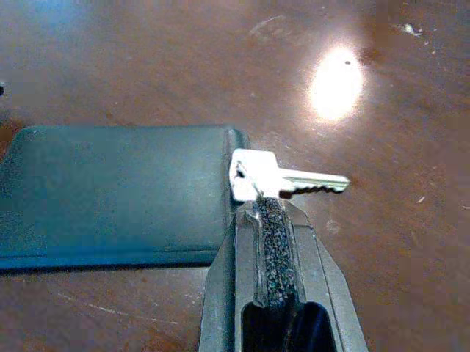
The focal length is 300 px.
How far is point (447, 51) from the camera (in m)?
0.194
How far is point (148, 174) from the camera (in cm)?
12.4
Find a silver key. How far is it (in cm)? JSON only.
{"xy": [283, 180], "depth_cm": 11.8}
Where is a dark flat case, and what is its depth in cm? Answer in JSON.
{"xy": [111, 191], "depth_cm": 11.8}
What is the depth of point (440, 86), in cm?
17.3
